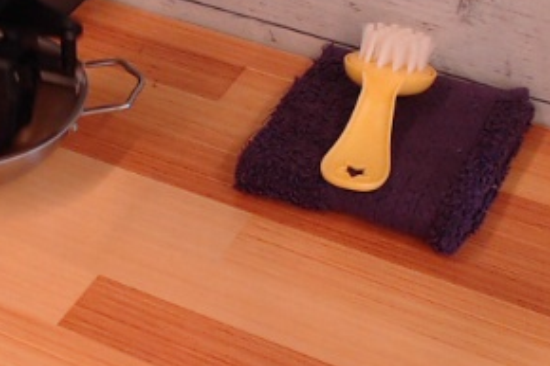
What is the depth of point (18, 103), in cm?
48.4
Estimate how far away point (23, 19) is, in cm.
46.9
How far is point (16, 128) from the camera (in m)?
0.496
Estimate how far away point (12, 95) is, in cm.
48.0
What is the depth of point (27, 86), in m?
0.488
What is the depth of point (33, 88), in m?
0.506
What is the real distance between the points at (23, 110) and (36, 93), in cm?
1.2
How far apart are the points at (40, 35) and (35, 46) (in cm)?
2.2
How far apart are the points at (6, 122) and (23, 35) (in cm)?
4.4
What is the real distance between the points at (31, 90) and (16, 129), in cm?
2.2
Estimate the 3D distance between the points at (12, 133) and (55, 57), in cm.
4.0
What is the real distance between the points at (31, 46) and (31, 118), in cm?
4.6
